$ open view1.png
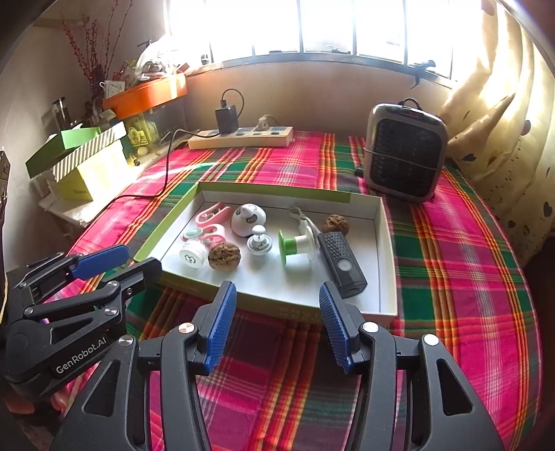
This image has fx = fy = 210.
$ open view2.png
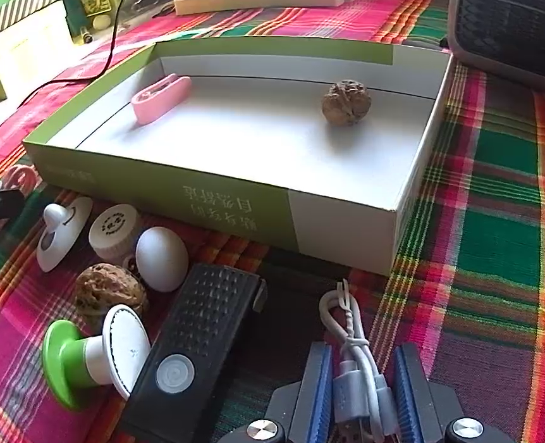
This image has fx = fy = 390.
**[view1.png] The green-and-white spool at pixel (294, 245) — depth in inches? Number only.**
7.8

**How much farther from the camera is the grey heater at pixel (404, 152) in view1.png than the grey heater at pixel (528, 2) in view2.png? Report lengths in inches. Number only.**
1.6

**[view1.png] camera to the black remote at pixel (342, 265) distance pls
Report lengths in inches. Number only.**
6.9

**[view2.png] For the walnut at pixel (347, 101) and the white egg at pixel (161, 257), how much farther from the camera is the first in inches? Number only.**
2.2

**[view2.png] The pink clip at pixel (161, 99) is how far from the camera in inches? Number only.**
10.2

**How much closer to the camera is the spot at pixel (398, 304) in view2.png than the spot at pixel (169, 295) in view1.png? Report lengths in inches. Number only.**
2.2

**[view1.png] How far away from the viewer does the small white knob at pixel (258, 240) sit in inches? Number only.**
8.2

